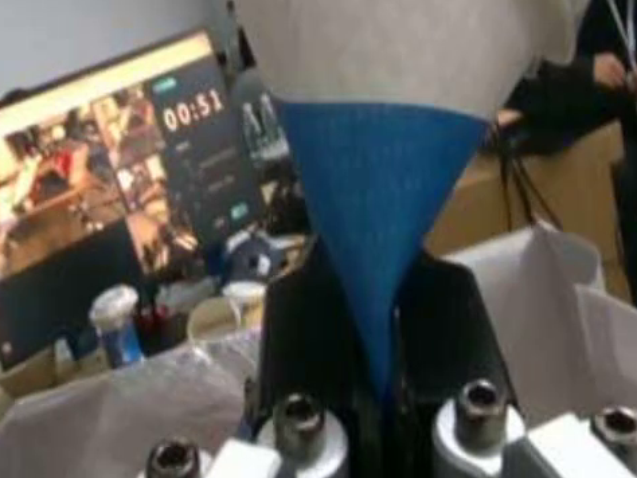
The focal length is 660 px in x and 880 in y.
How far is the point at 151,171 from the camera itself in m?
1.313

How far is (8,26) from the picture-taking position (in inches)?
134.30

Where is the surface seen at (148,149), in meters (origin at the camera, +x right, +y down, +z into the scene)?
(-0.348, -0.137, 1.315)

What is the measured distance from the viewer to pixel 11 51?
11.204ft

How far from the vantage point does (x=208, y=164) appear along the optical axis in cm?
137.8

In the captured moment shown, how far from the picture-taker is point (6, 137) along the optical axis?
3.866ft

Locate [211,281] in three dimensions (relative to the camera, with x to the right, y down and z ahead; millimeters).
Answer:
(-225, 66, 1362)

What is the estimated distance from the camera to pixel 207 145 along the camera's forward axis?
4.533 feet

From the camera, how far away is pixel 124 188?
50.46 inches

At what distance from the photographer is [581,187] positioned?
138.3cm

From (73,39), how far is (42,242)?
9.893 feet

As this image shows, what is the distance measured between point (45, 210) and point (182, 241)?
27.0 cm

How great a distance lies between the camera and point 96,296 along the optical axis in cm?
123.2

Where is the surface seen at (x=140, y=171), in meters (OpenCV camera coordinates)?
(-0.360, -0.103, 1.303)
